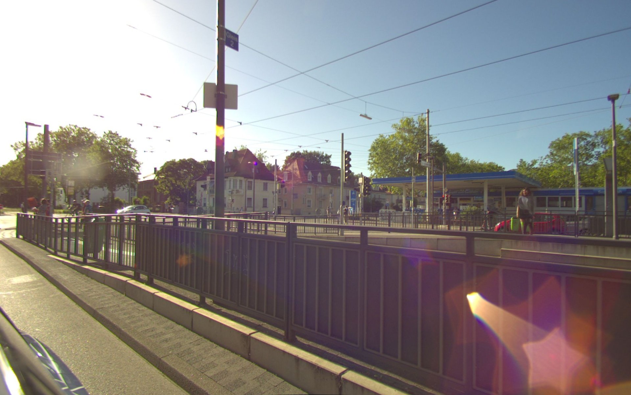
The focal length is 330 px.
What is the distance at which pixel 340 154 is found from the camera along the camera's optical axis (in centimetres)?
1480

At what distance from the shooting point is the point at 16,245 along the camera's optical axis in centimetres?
1088

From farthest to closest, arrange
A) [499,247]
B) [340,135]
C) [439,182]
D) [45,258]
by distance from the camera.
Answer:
[439,182]
[340,135]
[499,247]
[45,258]

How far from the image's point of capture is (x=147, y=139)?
2109 centimetres

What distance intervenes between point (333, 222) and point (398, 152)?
1682 inches

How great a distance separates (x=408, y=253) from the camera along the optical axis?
34.2 ft

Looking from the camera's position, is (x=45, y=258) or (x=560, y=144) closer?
(x=45, y=258)

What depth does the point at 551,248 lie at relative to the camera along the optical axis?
9.29m

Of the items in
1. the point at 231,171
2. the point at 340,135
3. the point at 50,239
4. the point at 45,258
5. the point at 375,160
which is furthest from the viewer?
the point at 231,171

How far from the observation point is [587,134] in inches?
2641

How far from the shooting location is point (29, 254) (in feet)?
29.2

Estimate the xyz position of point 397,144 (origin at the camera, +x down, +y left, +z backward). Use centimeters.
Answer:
(-904, -1554, -5896)

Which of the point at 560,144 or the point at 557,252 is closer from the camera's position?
the point at 557,252

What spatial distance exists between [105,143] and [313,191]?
150 feet

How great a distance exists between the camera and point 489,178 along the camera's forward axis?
1301 inches

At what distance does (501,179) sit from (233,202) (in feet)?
148

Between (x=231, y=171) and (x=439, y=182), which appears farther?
(x=231, y=171)

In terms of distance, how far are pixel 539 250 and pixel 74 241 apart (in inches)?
475

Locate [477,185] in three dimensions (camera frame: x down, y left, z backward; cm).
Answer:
(-139, -2142, -4201)

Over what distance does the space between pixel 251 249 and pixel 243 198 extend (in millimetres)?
54295

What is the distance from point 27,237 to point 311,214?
6788cm

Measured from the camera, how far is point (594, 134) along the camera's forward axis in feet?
220

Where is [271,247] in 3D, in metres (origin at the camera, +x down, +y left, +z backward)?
(1.79, 1.40, -11.90)
